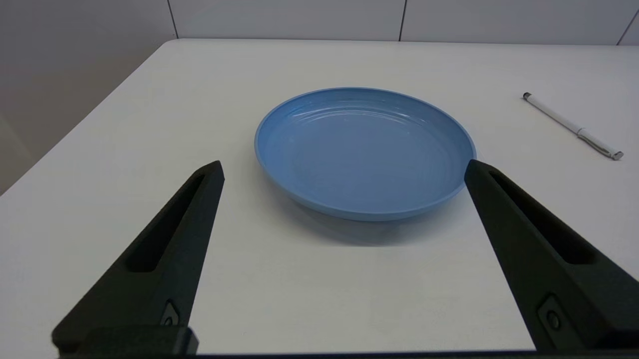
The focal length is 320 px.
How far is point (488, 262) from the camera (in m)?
0.232
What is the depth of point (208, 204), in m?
0.104
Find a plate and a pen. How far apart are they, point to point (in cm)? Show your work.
Plate: pixel (364, 149), depth: about 32.3 cm
Pen: pixel (571, 126), depth: about 36.8 cm
Gap across the image: about 24.7 cm
Depth gap = 36.8 - 32.3 = 4.5 cm
Straight-line distance = sqrt(gap across the image^2 + depth gap^2) = sqrt(24.7^2 + 4.5^2) = 25.1 cm
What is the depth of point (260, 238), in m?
0.246
